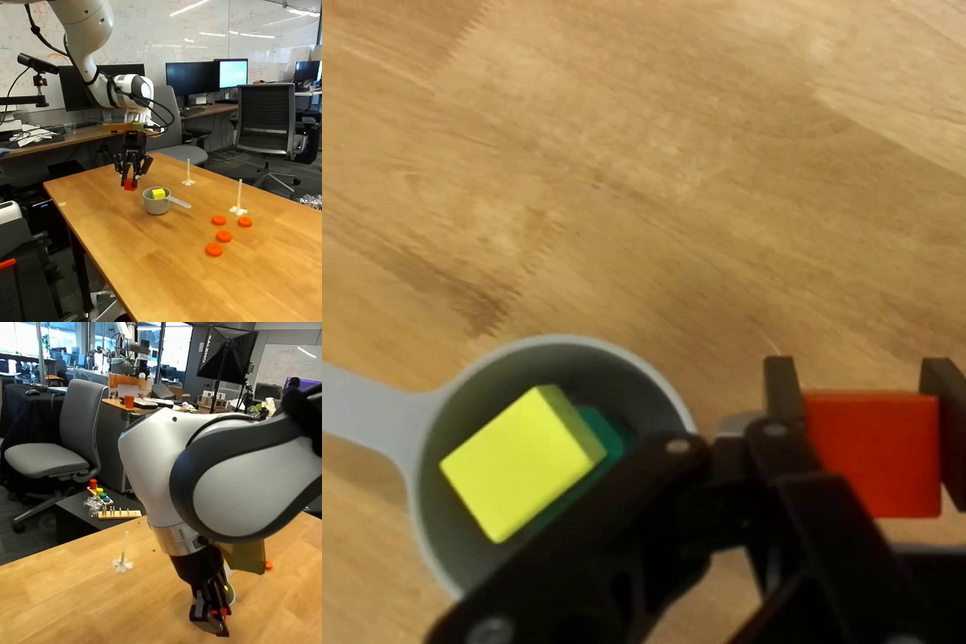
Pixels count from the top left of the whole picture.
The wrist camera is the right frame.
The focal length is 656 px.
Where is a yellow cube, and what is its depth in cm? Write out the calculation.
Position in the image: (522, 466)
Endpoints: (466, 506), (579, 415)
Apparent span = sqrt((579 - 466)^2 + (506 - 415)^2) = 145 px
Actual span ≈ 4.1 cm
Depth = focal length * actual span / apparent span = 656 * 4.1 / 145 = 18.5 cm
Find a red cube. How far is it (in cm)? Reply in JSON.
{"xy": [879, 456], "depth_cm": 15.1}
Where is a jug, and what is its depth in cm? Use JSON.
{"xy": [550, 344], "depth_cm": 19.7}
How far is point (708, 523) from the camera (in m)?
0.118
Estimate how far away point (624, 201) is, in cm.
26.6
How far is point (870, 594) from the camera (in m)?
0.077
